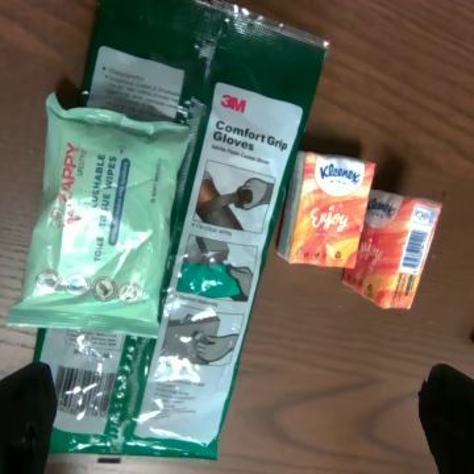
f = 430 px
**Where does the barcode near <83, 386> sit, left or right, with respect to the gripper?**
left

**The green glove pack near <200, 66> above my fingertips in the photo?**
yes

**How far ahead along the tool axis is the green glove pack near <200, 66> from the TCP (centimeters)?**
20

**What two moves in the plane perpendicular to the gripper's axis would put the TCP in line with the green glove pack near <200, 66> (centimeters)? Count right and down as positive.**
-2, -5

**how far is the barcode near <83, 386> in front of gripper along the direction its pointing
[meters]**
0.13

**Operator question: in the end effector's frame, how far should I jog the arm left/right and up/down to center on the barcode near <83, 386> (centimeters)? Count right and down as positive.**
-10, 13

